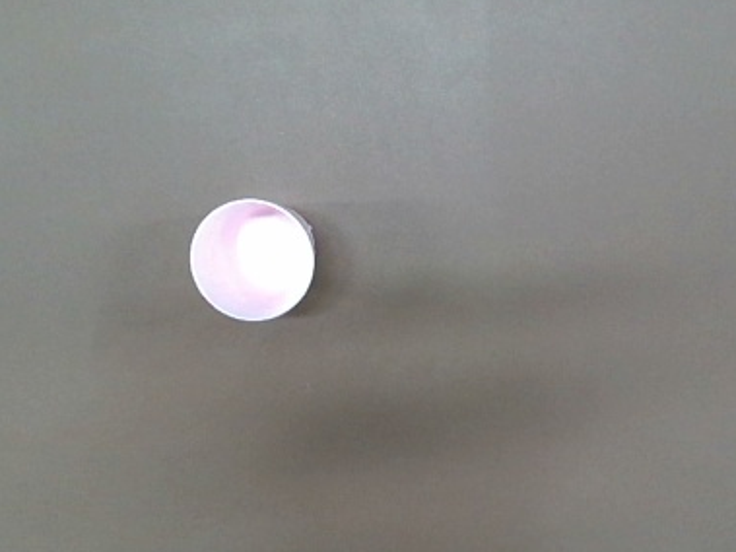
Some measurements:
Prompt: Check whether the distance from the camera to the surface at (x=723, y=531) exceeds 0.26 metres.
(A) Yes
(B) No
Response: (A)

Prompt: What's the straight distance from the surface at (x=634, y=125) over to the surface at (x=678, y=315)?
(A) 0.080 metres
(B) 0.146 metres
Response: (B)

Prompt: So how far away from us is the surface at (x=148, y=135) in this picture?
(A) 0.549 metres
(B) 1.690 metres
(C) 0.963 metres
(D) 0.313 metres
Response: (A)

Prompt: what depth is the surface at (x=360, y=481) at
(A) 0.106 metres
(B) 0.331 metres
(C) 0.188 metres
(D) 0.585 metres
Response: (D)

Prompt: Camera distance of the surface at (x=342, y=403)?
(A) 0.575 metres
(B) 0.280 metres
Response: (A)

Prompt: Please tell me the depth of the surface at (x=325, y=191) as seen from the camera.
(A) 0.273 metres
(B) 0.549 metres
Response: (B)

